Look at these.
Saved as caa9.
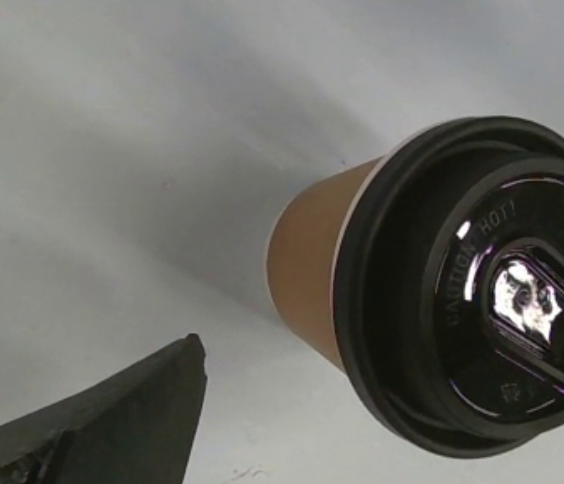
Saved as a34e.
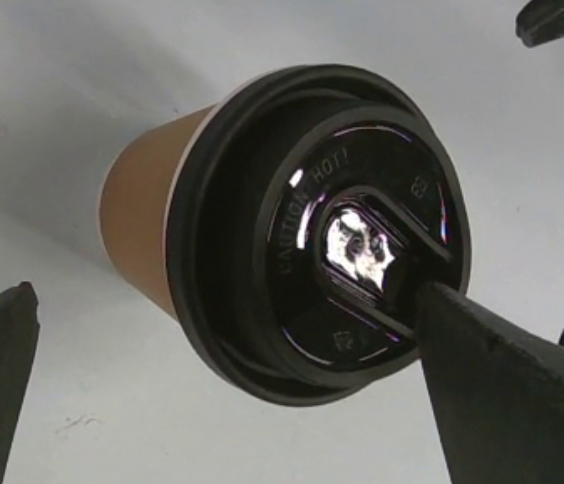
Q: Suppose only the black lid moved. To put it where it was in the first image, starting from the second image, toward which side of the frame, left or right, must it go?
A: right
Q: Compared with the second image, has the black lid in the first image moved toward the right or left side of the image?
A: right
